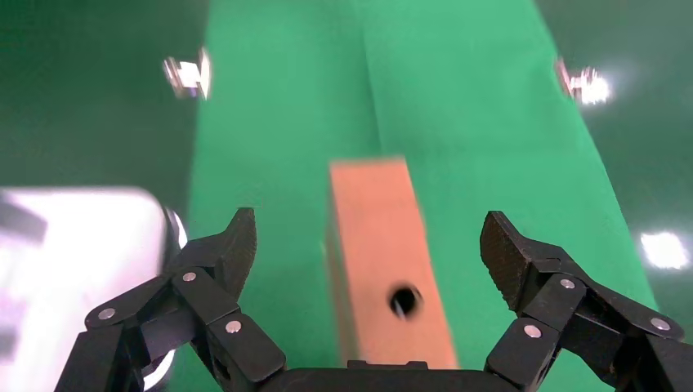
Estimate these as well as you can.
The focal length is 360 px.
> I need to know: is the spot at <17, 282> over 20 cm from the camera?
Yes.
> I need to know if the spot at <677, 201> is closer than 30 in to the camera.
Yes.
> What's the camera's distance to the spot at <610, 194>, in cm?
49.9 cm.
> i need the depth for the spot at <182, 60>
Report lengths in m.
0.587 m.
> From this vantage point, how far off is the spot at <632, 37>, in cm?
60.2 cm.
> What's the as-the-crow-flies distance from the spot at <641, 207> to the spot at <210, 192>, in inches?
23.8 in.
